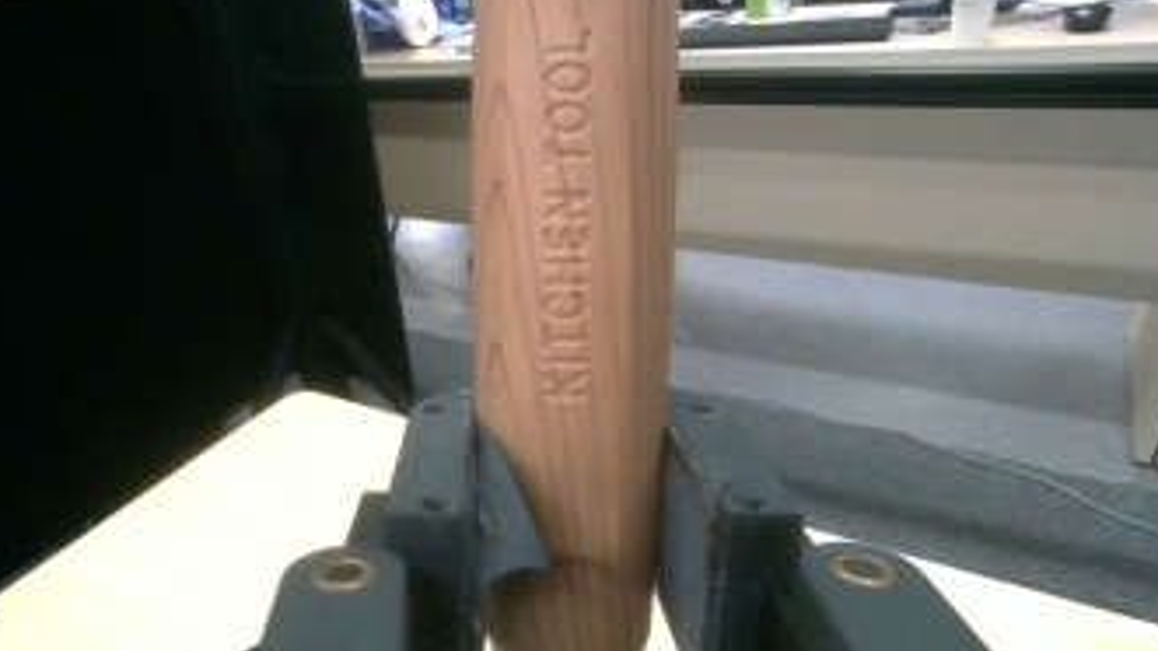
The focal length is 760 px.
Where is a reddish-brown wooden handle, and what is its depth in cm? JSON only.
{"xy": [579, 40], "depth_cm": 8.0}
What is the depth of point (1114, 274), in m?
1.23
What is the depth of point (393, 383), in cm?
143.3
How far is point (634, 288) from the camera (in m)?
0.09
